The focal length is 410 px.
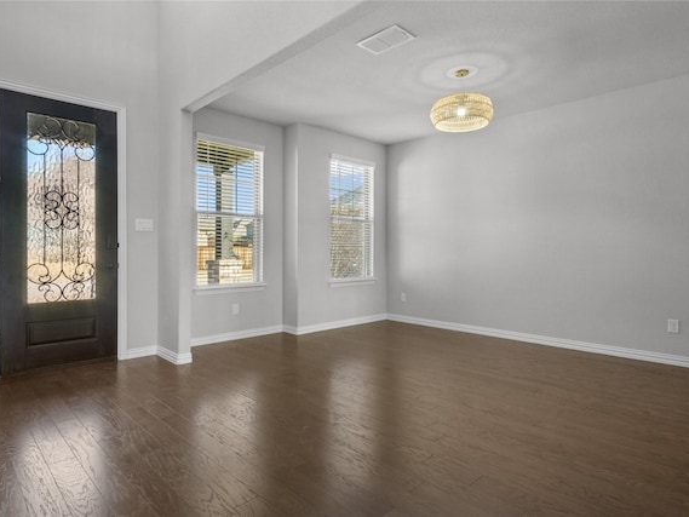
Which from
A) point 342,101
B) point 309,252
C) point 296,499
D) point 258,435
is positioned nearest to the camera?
point 296,499

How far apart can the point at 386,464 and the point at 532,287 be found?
367 cm

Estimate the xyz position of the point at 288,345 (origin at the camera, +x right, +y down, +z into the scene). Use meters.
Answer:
(-0.65, 1.01, 4.78)

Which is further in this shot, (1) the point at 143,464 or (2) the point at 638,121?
(2) the point at 638,121

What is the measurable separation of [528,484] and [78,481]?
83.5 inches

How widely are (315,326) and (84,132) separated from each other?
3434mm

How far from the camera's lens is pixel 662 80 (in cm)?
411

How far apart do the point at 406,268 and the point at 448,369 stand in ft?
8.88

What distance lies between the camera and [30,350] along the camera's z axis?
11.9ft

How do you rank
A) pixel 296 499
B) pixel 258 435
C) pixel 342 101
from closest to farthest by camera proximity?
pixel 296 499 → pixel 258 435 → pixel 342 101

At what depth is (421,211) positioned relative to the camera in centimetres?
621

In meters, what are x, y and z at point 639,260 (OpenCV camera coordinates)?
(3.06, 0.03, 4.27)

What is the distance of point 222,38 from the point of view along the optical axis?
3380 mm

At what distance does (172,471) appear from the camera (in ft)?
6.63

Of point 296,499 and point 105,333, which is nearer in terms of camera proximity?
point 296,499

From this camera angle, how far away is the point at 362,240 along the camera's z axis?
6.47 m

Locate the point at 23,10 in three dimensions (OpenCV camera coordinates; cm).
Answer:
(-279, -216, 357)

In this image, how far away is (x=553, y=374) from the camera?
3.72m

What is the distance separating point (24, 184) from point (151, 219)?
42.6 inches

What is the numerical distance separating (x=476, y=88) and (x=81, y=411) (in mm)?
4515

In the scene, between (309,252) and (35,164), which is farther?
(309,252)

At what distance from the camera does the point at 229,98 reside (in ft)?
14.9

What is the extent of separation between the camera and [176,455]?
2178 mm
